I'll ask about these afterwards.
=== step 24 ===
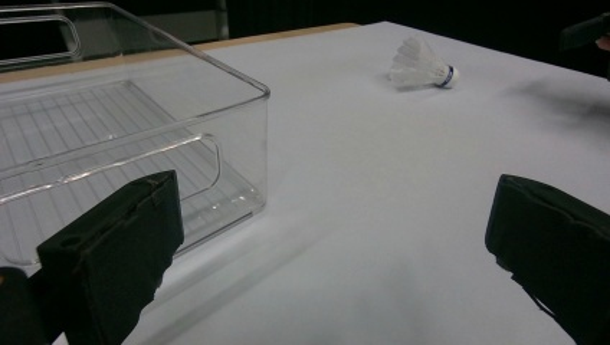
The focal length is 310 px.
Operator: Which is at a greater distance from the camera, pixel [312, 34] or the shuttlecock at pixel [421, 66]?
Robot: pixel [312, 34]
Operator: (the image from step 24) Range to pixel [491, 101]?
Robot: 372 mm
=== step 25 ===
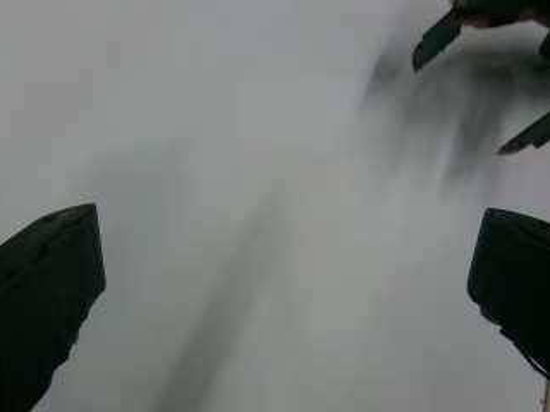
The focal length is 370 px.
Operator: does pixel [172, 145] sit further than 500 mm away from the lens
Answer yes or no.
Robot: no
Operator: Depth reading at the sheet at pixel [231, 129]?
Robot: 267 mm
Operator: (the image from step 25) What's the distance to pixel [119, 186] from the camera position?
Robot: 234 mm
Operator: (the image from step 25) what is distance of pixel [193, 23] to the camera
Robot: 301 mm
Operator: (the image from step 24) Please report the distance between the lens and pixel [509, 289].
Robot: 168 mm
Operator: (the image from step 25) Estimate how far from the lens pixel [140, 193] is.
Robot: 235 mm
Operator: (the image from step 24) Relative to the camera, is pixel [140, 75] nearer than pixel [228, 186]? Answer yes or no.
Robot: no
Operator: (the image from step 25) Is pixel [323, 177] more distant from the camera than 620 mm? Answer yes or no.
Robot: no
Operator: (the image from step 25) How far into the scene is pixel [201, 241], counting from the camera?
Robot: 230 mm
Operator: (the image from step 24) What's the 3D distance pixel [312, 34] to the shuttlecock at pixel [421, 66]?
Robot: 250 mm
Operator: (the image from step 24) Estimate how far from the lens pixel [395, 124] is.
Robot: 309 mm
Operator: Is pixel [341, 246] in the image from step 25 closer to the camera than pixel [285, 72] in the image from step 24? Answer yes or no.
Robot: yes
